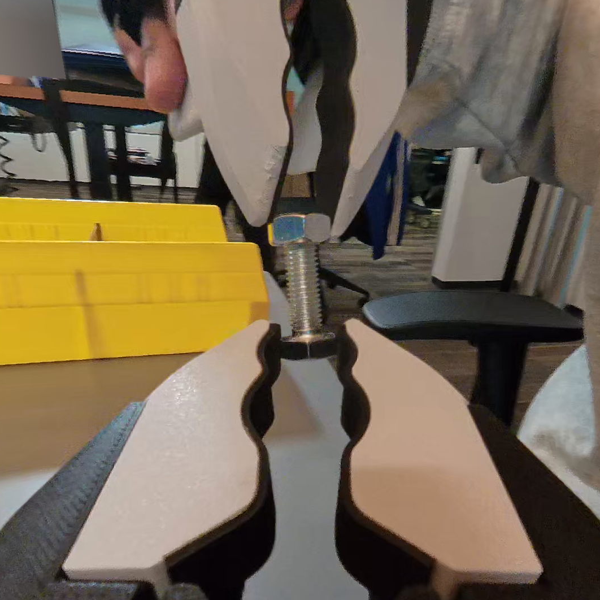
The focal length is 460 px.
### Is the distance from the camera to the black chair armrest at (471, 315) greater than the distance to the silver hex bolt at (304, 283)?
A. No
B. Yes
B

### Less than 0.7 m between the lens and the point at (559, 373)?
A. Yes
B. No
A

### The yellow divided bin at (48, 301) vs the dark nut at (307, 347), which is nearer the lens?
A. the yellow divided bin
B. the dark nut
B

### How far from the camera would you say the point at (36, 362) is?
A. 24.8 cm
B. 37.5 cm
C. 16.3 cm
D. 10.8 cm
B

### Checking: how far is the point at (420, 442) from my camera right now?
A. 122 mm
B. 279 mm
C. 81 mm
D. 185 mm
C

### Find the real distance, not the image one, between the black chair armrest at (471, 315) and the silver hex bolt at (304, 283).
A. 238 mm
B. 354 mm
B

